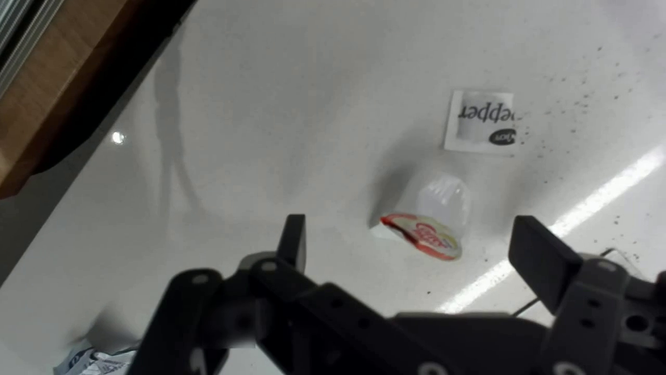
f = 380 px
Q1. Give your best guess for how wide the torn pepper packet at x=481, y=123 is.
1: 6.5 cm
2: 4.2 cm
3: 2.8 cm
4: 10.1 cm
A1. 3

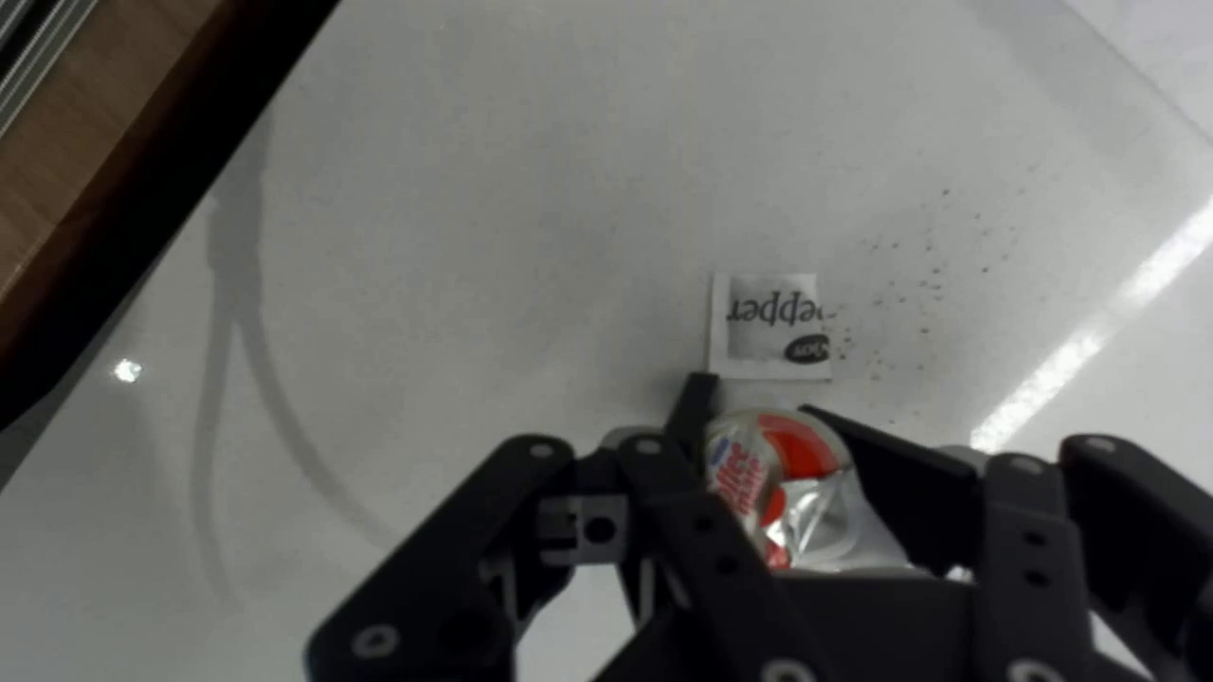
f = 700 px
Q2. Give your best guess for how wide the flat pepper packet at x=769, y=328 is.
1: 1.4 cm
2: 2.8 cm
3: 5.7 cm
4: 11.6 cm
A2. 2

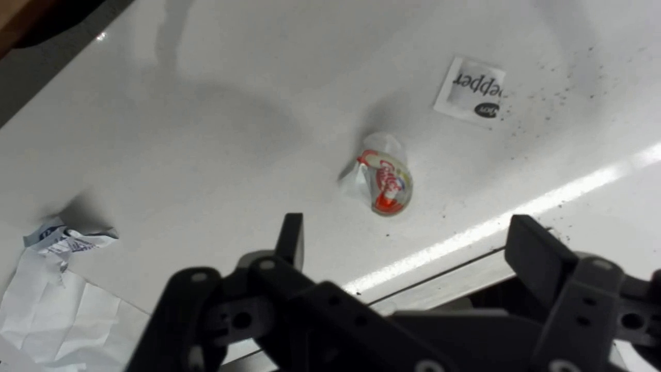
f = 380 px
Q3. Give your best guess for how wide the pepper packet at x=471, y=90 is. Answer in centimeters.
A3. 2.8 cm

